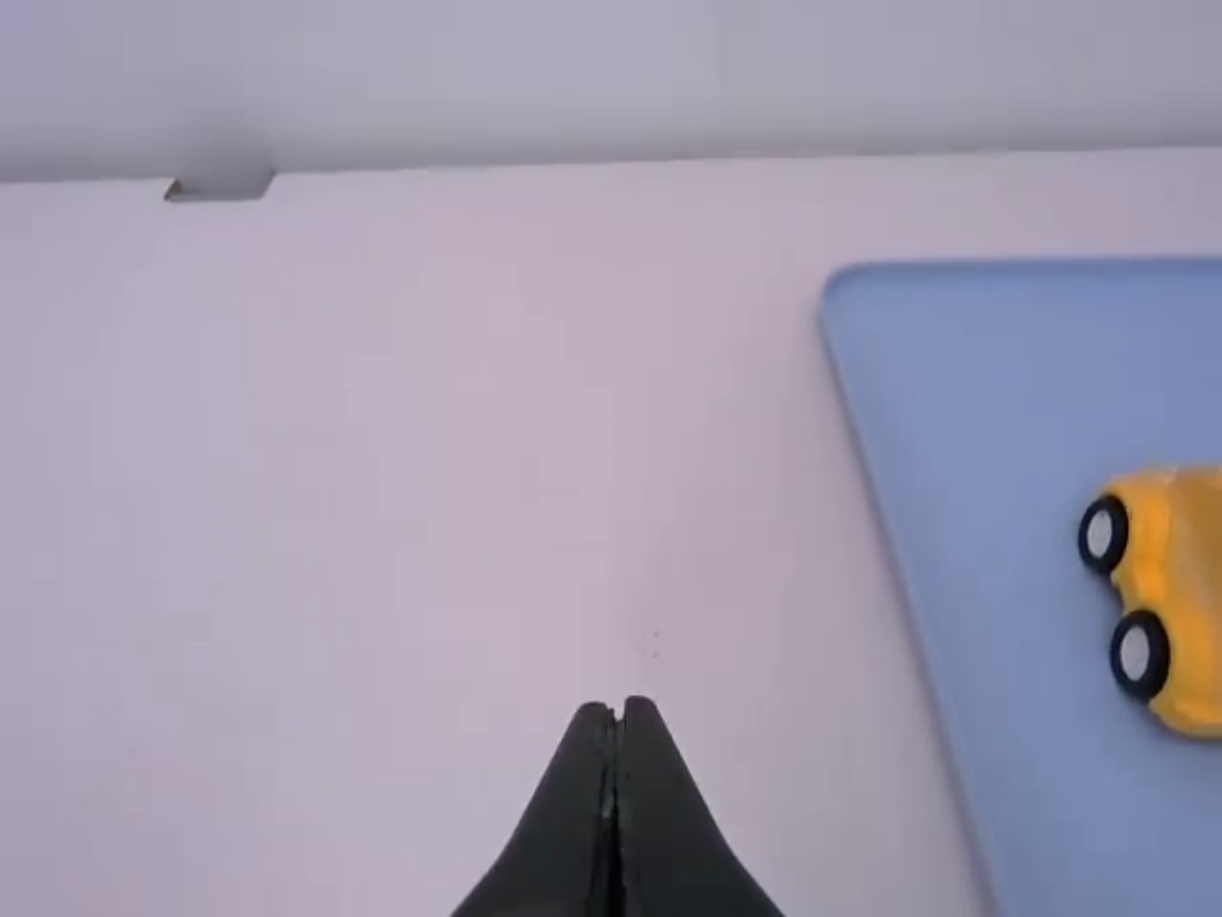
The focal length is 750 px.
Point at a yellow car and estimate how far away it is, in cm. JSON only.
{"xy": [1152, 530], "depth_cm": 25.5}
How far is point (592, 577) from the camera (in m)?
0.29
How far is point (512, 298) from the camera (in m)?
0.40
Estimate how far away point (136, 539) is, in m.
0.30
